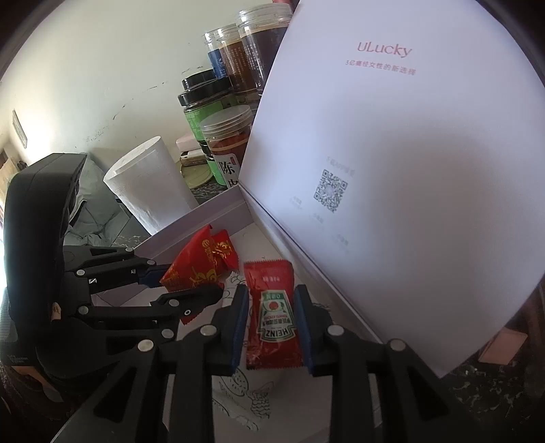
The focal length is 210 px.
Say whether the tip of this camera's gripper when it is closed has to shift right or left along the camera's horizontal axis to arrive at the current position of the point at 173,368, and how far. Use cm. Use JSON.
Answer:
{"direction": "left", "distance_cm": 3.7}

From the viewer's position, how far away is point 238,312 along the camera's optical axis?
9.0 cm

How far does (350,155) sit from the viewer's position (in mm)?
97

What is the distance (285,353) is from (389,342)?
0.179 feet

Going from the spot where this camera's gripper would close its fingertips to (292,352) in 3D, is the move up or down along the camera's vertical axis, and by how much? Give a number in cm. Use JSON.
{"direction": "down", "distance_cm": 2.5}

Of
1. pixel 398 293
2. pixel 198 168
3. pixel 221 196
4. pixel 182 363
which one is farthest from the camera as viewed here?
pixel 198 168

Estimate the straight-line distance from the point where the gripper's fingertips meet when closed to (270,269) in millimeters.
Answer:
16

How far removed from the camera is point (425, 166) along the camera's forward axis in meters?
0.066

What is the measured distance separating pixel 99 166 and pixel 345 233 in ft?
3.080

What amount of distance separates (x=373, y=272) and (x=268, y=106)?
0.150 m

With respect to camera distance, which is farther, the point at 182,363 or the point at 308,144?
the point at 308,144

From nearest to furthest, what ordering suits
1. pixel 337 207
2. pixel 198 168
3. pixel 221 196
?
pixel 337 207, pixel 221 196, pixel 198 168

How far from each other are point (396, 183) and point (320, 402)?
5.89 inches

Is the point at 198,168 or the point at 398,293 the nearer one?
the point at 398,293

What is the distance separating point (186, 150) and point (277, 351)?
15.92 inches

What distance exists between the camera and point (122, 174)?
15.3cm

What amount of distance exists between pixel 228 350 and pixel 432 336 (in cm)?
8.9

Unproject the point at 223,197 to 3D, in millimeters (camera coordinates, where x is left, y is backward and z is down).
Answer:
(48, -207, -39)

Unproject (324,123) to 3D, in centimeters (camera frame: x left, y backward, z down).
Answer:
(-3.2, -10.8, -6.6)

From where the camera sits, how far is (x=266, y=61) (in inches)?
5.87

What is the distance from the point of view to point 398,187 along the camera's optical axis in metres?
0.078

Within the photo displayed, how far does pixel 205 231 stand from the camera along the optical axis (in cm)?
17.6

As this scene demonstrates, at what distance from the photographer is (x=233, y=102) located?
8.97 inches

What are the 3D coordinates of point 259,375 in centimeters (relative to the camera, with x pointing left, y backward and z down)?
(0.7, -10.5, 8.4)

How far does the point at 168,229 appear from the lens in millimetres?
195

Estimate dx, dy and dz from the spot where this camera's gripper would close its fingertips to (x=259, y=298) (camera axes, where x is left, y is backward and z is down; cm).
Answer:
(0.8, 1.2, 0.0)

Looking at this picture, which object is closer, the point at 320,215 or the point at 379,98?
the point at 379,98
